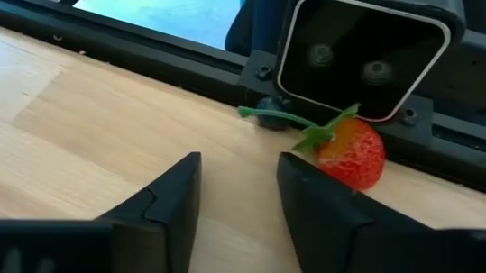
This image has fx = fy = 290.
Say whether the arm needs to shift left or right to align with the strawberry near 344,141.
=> right
